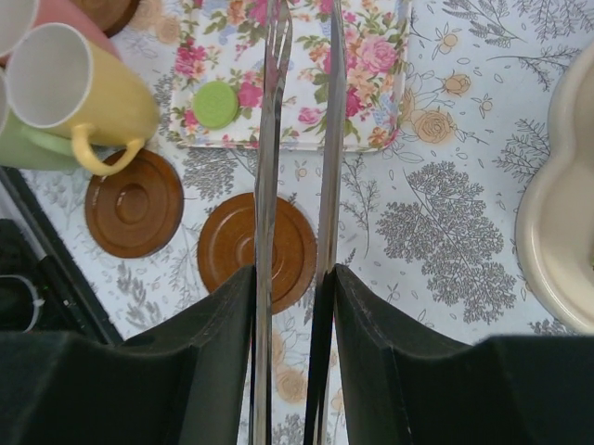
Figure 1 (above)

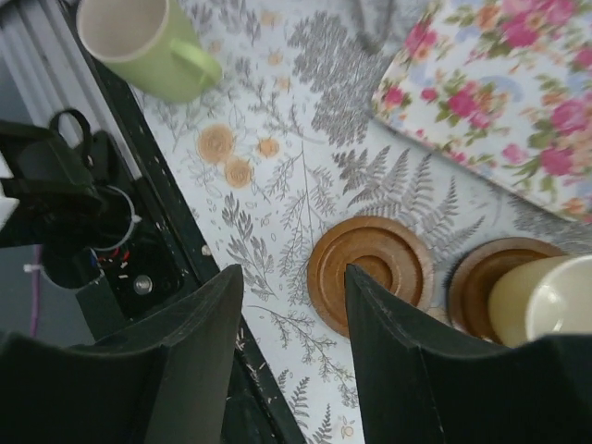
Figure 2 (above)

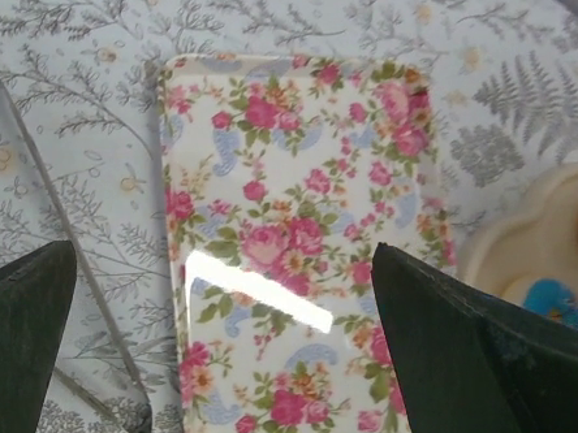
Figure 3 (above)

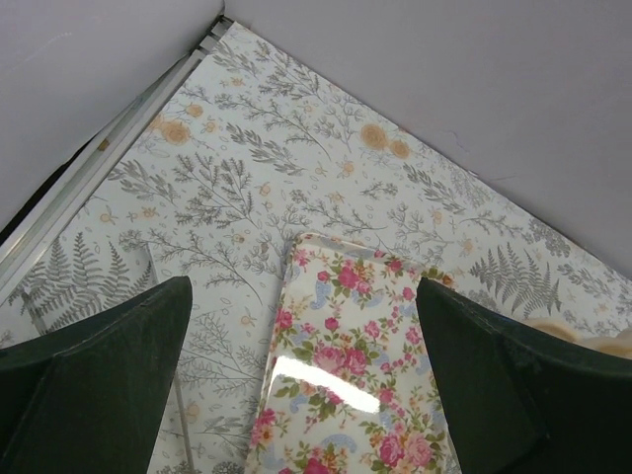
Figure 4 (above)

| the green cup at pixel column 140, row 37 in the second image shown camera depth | 33.0cm |
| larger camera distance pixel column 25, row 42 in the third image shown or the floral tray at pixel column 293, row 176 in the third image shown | the floral tray at pixel column 293, row 176 in the third image shown |
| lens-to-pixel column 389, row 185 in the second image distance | 33.2cm |
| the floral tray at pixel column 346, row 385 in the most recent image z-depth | 41.5cm |
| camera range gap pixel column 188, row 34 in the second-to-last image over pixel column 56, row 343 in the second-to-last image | 22.1cm |
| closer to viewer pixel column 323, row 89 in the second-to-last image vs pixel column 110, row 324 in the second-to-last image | pixel column 110, row 324 in the second-to-last image |
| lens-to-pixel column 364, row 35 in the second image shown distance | 35.3cm |
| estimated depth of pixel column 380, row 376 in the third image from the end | 8.7cm |
